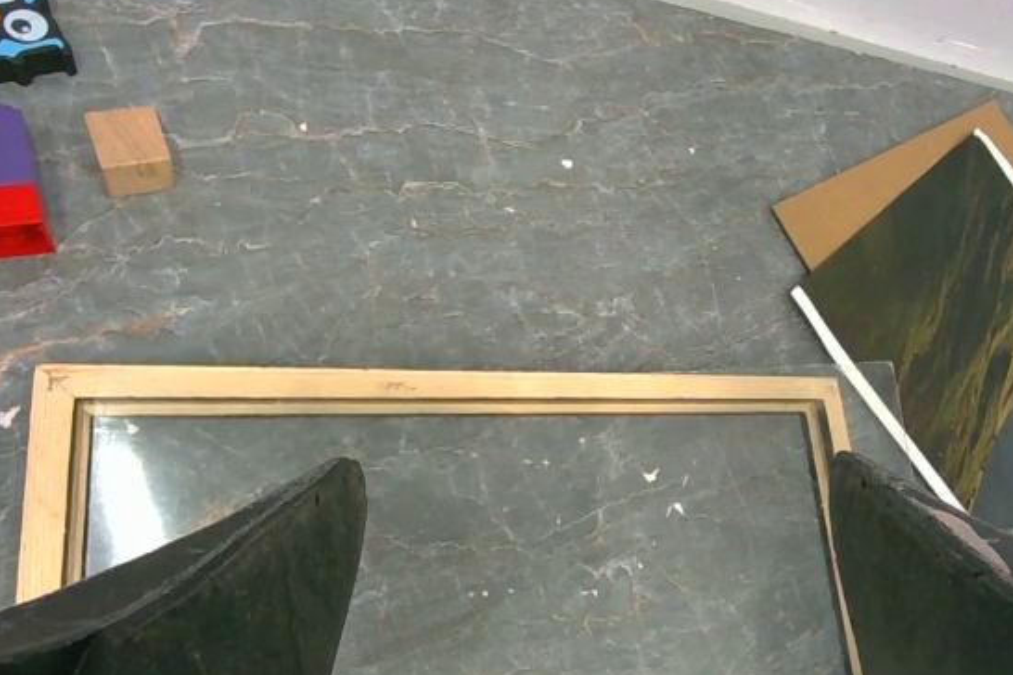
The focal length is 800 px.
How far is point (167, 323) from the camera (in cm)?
38.4
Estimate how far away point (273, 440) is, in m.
0.389
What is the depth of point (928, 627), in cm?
10.4
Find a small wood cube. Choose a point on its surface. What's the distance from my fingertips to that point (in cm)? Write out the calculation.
Where the fingertips would meet: pixel (594, 475), depth ~ 14.9 cm
Small wood cube: pixel (125, 130), depth ~ 37.6 cm
Ahead = object depth - fingertip depth = 37.6 - 14.9 = 22.7 cm
Right of the fingertips ~ -22.5 cm
Down from the fingertips ~ -13.4 cm
Total distance = sqrt(ahead**2 + right**2 + down**2) = sqrt(22.7**2 + (-22.5)**2 + (-13.4)**2) = 34.7 cm
